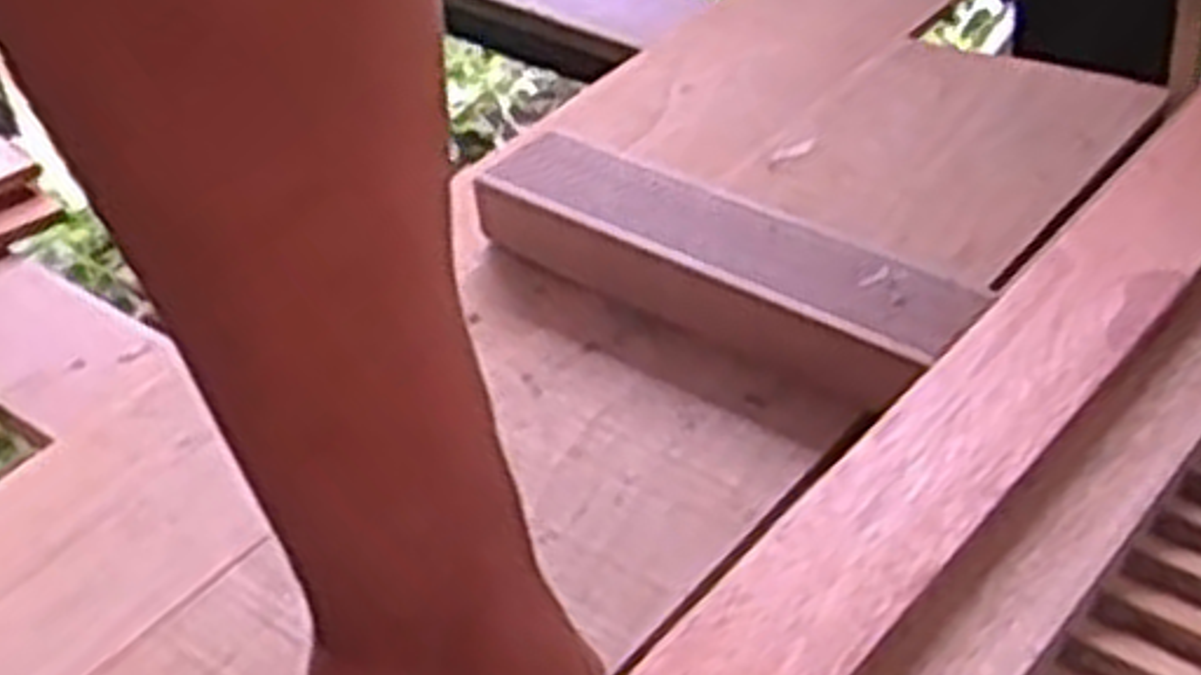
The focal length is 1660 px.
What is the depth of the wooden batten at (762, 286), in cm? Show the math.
Opposite edges: (478, 171), (944, 352)
True size ≈ 26.5 cm
Size in pixels = √((944 − 478)² + (352 − 171)²) = 500 px
Distance = focal length × true size / size in pixels = 1660 × 26.5 / 500 = 88.0 cm
